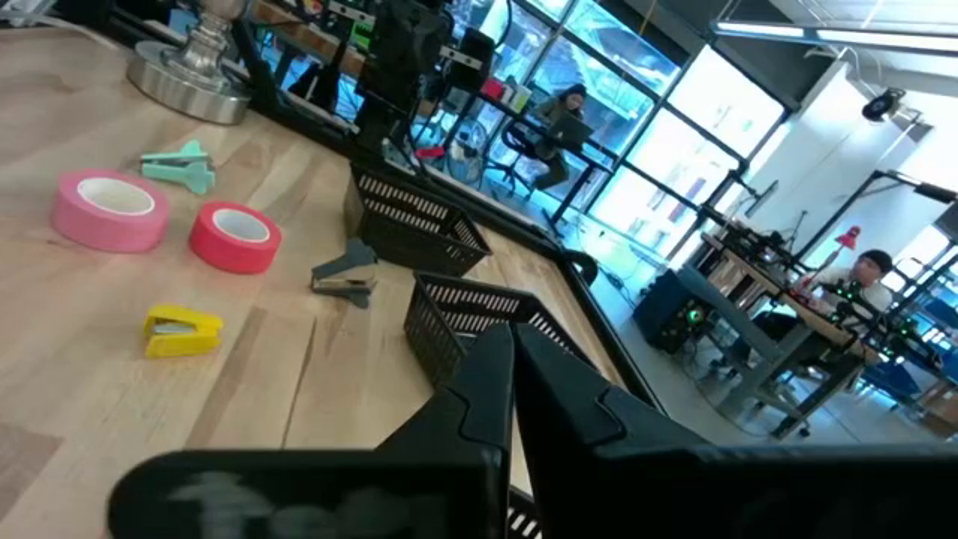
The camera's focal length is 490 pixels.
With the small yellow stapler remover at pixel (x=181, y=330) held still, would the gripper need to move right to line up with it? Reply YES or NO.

NO

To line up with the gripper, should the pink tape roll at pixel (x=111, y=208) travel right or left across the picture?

right

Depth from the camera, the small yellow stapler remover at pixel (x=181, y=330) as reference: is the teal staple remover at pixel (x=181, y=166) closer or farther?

farther

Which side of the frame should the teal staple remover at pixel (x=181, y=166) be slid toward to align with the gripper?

right

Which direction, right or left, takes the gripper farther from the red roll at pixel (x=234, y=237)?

right

